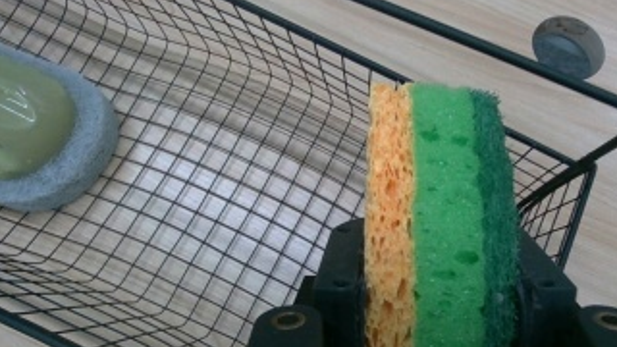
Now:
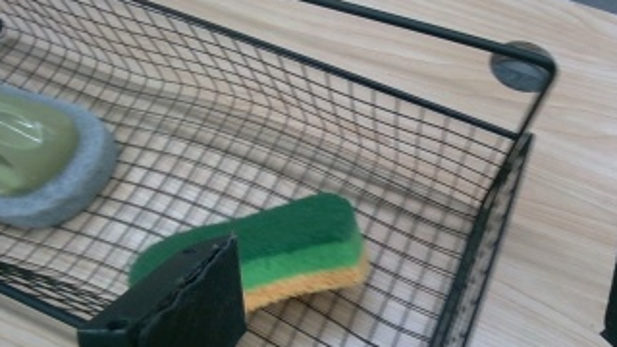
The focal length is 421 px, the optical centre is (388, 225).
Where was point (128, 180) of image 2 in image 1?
[133, 159]
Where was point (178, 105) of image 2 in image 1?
[185, 70]
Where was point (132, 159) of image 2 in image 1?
[135, 133]
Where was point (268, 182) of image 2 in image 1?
[289, 170]
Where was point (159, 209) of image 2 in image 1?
[169, 195]
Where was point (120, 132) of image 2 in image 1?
[120, 99]
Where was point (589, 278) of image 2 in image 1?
[616, 294]
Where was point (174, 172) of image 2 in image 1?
[184, 153]
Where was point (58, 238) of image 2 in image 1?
[61, 223]
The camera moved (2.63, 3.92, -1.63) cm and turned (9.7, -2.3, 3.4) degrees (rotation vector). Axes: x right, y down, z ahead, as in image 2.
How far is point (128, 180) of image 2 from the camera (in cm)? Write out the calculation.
Same point in image 1: (133, 159)
Lens distortion: small
With the camera's turn undone = (133, 159) rotated by (-9.7, 2.3, -3.4) degrees = (156, 246)
Shift in y = 246 - 180 = 66 px
Pixels from centre = 246 - 225 = 21 px
Depth = (focal length * move down - pixels from centre * move ahead) / shift = (421 * 3.92 - 21 * (-1.63)) / 66 = (1650.32 - (-34.23)) / 66 = 1684.55 / 66 = 25.5 cm
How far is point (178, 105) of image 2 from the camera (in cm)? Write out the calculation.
Same point in image 1: (185, 70)
Lens distortion: small
With the camera's turn undone = (185, 70) rotated by (-9.7, 2.3, -3.4) degrees = (207, 160)
Shift in y = 160 - 105 = 55 px
Pixels from centre = 160 - 225 = -65 px
Depth = (focal length * move down - pixels from centre * move ahead) / shift = (421 * 3.92 - (-65) * (-1.63)) / 55 = (1650.32 - 105.95) / 55 = 1544.37 / 55 = 28.1 cm
